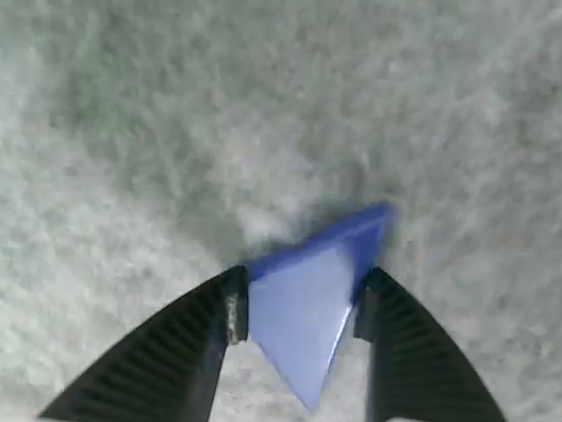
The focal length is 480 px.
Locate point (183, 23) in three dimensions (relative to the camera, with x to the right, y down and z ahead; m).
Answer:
(-0.020, -0.038, 0.097)

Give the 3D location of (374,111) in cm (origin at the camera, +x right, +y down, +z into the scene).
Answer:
(2.1, -2.2, 10.6)

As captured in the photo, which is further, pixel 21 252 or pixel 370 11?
pixel 21 252

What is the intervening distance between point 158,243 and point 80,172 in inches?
1.01

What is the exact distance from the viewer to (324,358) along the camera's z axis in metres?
0.133

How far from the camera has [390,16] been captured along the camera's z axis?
0.316 ft

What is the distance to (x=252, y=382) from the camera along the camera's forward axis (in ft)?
0.491

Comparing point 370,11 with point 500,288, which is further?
point 500,288

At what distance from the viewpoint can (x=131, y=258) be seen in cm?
12.6

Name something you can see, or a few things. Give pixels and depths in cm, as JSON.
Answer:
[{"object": "dark blue triangle", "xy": [328, 258], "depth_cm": 11.8}]

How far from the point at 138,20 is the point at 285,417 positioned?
12.6 centimetres

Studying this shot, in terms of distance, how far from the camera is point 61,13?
0.096 meters

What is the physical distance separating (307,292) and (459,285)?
4.2 cm

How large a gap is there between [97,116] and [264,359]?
8.4cm

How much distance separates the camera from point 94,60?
0.330ft

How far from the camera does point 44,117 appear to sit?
0.107 meters

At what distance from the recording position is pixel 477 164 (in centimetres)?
11.3
